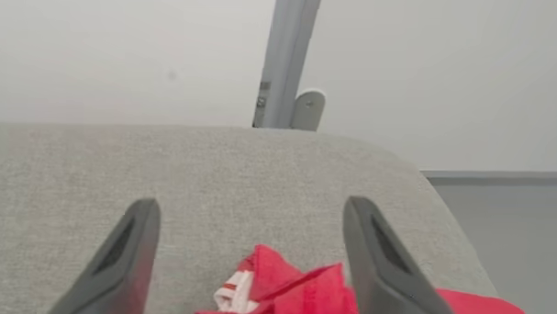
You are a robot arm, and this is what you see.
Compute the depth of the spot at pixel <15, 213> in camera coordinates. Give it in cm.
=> 28.7 cm
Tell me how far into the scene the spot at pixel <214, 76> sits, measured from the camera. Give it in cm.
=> 54.3 cm
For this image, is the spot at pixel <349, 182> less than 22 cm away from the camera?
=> No
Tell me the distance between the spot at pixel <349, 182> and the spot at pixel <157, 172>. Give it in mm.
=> 159 mm
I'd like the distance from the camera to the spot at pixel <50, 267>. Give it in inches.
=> 10.4 in
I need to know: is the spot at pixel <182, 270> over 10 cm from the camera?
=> Yes
